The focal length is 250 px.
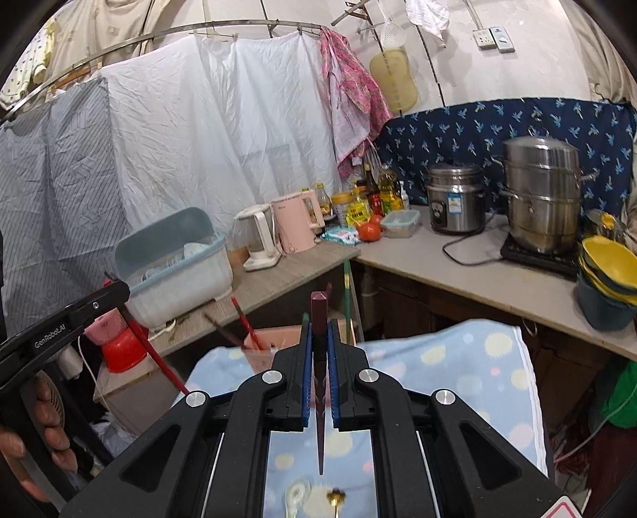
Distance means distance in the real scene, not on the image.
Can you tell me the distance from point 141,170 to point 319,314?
1008 mm

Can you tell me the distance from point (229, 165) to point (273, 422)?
103.7cm

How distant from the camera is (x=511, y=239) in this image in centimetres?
62.1

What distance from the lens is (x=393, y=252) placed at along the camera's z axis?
869mm

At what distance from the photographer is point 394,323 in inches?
43.16

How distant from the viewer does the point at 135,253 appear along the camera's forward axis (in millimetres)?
711

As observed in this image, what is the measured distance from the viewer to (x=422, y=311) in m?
0.907

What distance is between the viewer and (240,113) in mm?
913

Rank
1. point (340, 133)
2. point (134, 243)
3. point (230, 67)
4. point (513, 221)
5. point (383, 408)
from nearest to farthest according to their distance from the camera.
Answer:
point (383, 408), point (513, 221), point (134, 243), point (230, 67), point (340, 133)

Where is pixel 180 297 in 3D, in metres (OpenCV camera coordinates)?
(-0.442, 0.091, 0.689)

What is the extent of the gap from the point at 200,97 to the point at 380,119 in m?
0.927

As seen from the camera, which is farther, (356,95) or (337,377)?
(356,95)

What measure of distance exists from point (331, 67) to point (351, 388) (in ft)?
4.907

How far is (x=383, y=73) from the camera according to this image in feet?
3.495

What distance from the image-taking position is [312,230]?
40.01 inches

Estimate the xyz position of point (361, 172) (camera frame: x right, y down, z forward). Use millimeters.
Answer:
(221, -508, 1231)

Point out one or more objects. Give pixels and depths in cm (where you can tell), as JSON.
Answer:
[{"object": "gold utensil", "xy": [337, 498]}, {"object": "dark brown chopstick", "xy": [319, 379]}, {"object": "pink holder", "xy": [263, 355], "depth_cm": 37.1}, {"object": "clear spoon", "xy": [297, 494]}]

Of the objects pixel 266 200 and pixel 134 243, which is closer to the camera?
pixel 134 243
